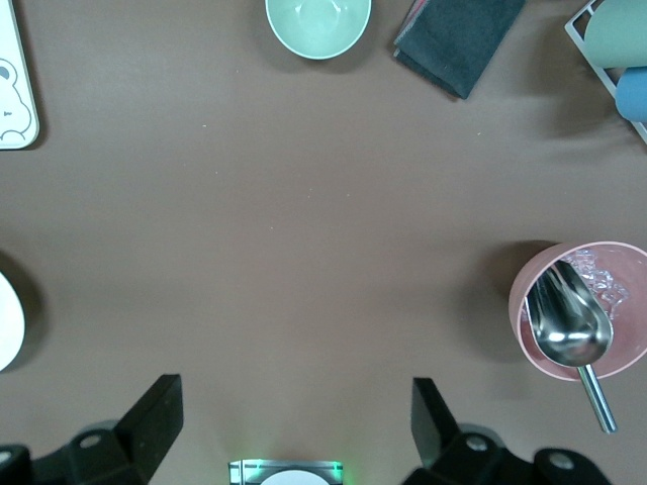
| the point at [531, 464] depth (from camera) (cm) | 10.2 |
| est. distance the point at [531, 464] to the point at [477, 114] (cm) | 50.4 |
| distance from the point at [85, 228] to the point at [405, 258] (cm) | 46.4 |
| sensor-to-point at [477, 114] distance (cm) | 52.3 |
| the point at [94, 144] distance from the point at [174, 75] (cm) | 14.6 |
